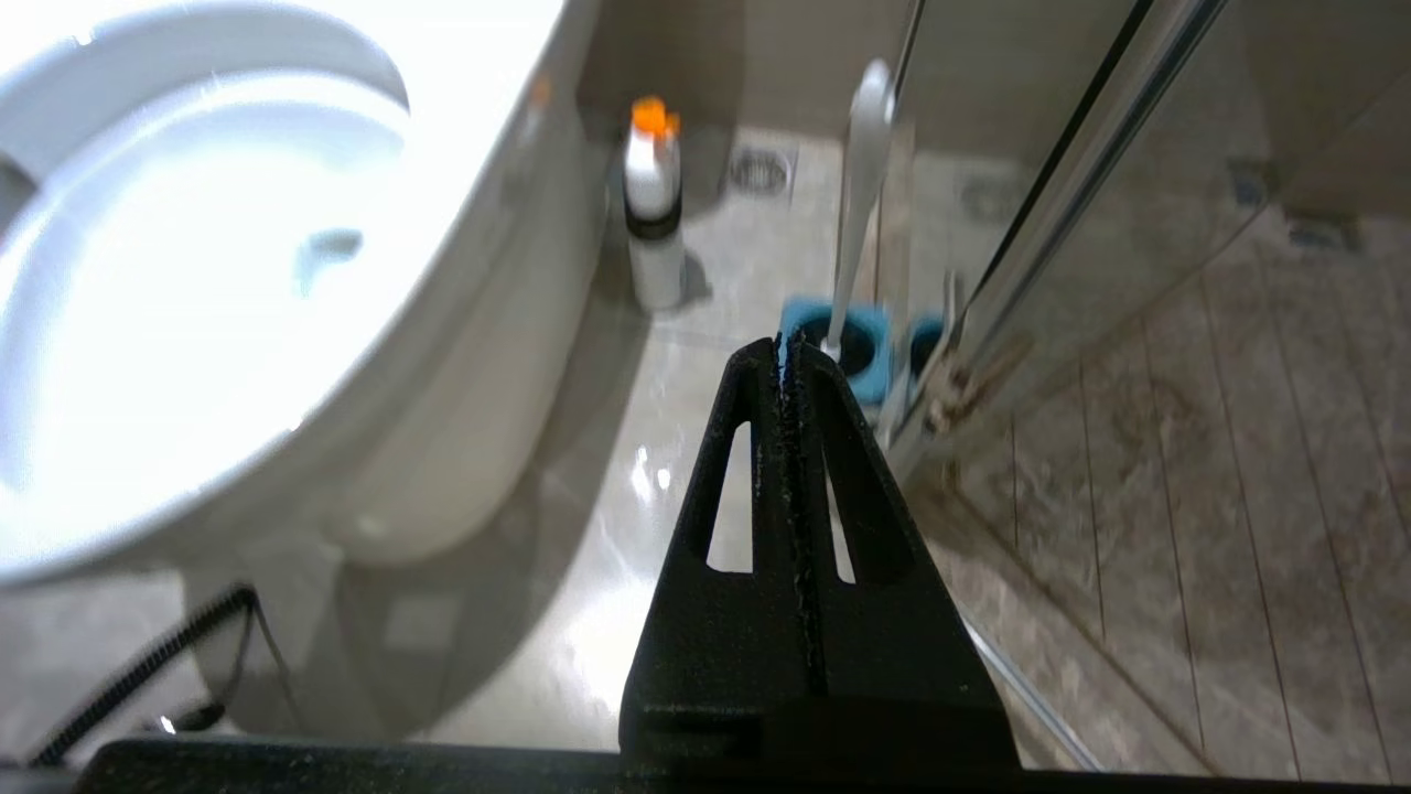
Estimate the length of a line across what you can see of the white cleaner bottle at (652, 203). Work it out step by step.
Physical span ≈ 5.4 cm
Endpoints: (625, 205), (680, 202)
Apparent span = √((680 - 625)² + (205 - 202)²) = 55 px
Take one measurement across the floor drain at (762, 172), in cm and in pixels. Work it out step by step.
Physical span ≈ 8.1 cm
Endpoints: (729, 172), (788, 172)
Apparent span = 788 - 729 = 59 px
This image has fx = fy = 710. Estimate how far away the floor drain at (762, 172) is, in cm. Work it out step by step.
Distance = focal length × physical span / apparent span = 710 × 8.1 / 59 = 97.5 cm
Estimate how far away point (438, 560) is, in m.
0.735
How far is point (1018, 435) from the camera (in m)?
0.744
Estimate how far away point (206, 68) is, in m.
0.532
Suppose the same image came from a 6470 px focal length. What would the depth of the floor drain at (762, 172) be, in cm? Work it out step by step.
Distance = focal length × physical span / apparent span = 6470 × 8.1 / 59 = 888.3 cm
